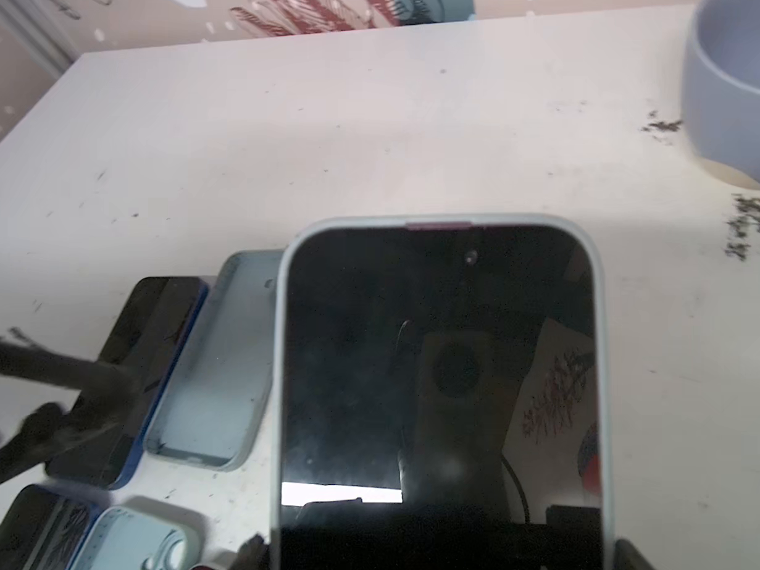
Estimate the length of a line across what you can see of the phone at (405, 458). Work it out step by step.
Real size ~ 7.1 cm
Endpoints: (278, 459), (608, 457)
Size in pixels = sqrt((608 - 278)**2 + (459 - 457)**2) = 330 px
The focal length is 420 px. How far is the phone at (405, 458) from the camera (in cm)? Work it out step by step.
Distance = focal length * real size / size in pixels = 420 * 7.1 / 330 = 9.0 cm
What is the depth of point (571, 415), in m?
0.09
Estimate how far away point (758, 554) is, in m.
0.18
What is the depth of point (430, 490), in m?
0.09
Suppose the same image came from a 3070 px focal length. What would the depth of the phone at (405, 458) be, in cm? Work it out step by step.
Distance = focal length * real size / size in pixels = 3070 * 7.1 / 330 = 66.1 cm
